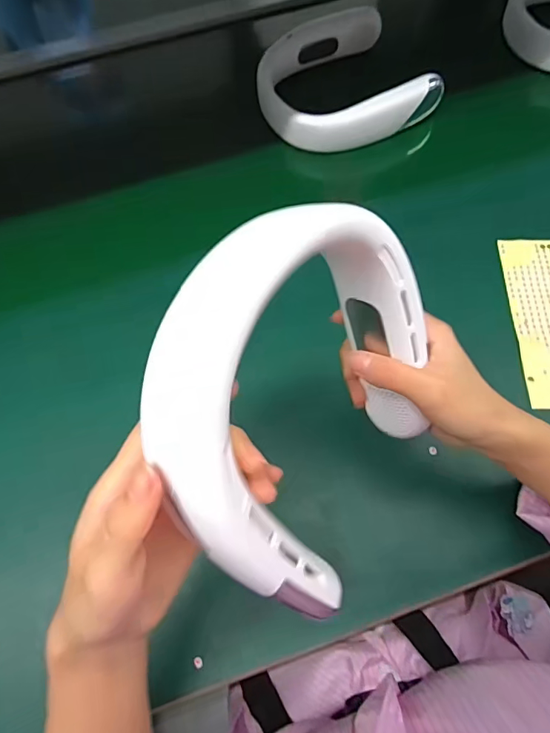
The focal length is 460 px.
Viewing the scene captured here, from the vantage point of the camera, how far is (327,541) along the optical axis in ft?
1.249

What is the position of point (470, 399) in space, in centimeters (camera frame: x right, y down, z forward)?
(11.9, 2.0, 28.1)

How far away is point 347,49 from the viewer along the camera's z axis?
0.630m

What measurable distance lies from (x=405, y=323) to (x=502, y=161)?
24.84 inches

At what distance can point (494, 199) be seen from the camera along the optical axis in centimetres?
77.1

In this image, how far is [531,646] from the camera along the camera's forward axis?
50.0 cm

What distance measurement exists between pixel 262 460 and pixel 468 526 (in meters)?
0.272

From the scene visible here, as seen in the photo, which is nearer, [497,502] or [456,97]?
[497,502]

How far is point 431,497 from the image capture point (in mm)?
393

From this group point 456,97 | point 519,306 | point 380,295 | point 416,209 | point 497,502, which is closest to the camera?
point 380,295

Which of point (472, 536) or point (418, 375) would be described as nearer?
point (418, 375)

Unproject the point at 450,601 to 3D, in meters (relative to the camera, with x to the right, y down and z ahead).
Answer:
(0.190, 0.256, 0.501)

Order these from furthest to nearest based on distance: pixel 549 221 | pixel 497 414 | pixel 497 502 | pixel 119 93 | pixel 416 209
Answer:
pixel 119 93
pixel 416 209
pixel 549 221
pixel 497 502
pixel 497 414

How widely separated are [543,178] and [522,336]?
0.377 meters

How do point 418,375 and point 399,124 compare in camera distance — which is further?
point 399,124

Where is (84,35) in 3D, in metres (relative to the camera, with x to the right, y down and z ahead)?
(-0.499, -0.870, 1.211)

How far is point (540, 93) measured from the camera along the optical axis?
2.154ft

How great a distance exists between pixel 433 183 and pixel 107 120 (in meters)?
1.323

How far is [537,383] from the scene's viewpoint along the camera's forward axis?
0.428 metres

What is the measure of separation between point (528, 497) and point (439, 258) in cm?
61.8

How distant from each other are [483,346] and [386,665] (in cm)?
60.2

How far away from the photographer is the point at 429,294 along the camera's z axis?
0.919 meters

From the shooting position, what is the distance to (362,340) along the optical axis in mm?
298
